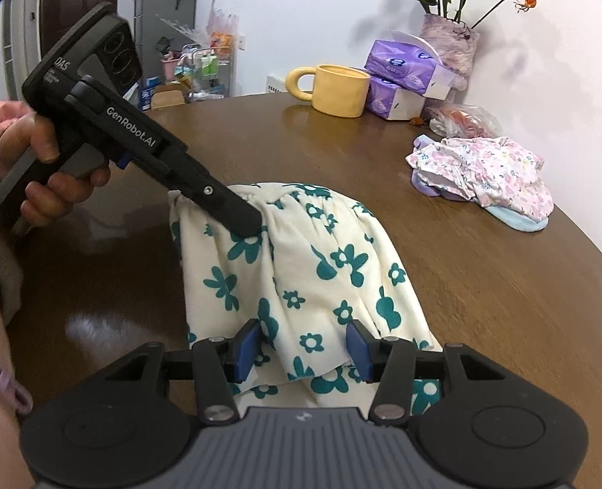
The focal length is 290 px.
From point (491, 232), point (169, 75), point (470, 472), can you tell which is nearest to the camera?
point (470, 472)

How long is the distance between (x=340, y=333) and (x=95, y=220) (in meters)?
0.242

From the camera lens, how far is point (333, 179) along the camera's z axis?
1.038 ft

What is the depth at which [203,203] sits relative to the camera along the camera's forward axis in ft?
0.511

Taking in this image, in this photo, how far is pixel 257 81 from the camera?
4.394 feet

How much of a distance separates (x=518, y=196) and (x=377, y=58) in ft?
1.113

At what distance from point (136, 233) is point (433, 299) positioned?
0.253 metres

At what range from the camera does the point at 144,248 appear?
0.701 ft

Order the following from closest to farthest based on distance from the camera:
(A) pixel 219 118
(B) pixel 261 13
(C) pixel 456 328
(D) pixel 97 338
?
(D) pixel 97 338 → (C) pixel 456 328 → (A) pixel 219 118 → (B) pixel 261 13

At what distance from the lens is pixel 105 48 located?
0.416 feet

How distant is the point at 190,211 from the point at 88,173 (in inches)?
3.13

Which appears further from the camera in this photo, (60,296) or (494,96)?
(494,96)

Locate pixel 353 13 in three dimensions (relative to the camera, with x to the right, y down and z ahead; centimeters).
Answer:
(16.3, -73.7, 70.8)

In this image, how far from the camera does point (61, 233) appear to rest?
0.692ft

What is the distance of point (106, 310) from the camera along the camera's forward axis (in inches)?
6.67

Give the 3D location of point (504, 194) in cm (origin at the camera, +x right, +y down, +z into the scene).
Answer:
(26.1, -6.8, 30.8)

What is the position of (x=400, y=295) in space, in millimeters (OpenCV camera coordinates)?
(58, 29, 162)

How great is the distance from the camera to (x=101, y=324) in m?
0.161

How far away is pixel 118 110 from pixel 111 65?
0.255ft

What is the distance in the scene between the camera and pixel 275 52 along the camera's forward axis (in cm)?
112.3

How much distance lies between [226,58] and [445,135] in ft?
4.929

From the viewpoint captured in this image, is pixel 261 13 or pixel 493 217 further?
pixel 261 13

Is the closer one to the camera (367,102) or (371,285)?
(371,285)
